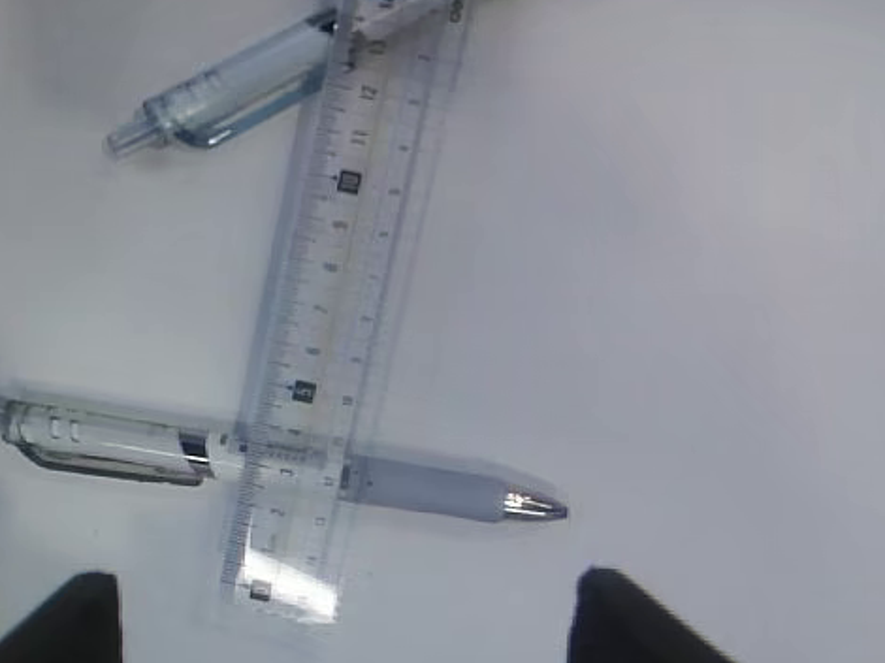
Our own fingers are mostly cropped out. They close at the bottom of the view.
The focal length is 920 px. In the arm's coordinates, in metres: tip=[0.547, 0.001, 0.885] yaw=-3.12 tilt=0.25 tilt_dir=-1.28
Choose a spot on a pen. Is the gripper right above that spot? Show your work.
Pen: at (61, 437)
Where the gripper would land: (370, 470)
Error right in the picture: about -0.075 m
Error up in the picture: about 0.008 m
Picture right, in the arm's axes = (cos(yaw), sin(yaw)) = (cos(-3.12), sin(-3.12)) = (-1.000, -0.022)
Picture up, in the arm's axes = (-sin(yaw), cos(yaw)) = (0.022, -1.000)
Move = error right * picture right + error up * picture up = -0.075 * (-1.000, -0.022) + 0.008 * (0.022, -1.000) = (0.075, -0.006) m
Goal = tip + move = (0.547, 0.001) + (0.075, -0.006) = (0.622, -0.005) m
Distance to move = sqrt(0.075^2 + (-0.006)^2) = 0.075 m
Lined up (within 0.02 m)? 0.075 >= 0.02, so no
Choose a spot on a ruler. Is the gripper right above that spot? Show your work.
Ruler: at (368, 159)
Where the gripper would land: (370, 470)
Error right in the picture: about -0.001 m
Error up in the picture: about 0.073 m
Picture right, in the arm's axes = (cos(yaw), sin(yaw)) = (cos(-3.12), sin(-3.12)) = (-1.000, -0.022)
Picture up, in the arm's axes = (-sin(yaw), cos(yaw)) = (0.022, -1.000)
Move = error right * picture right + error up * picture up = -0.001 * (-1.000, -0.022) + 0.073 * (0.022, -1.000) = (0.003, -0.073) m
Goal = tip + move = (0.547, 0.001) + (0.003, -0.073) = (0.550, -0.072) m
Distance to move = sqrt(0.003^2 + (-0.073)^2) = 0.073 m
Lined up (within 0.02 m)? 0.073 >= 0.02, so no
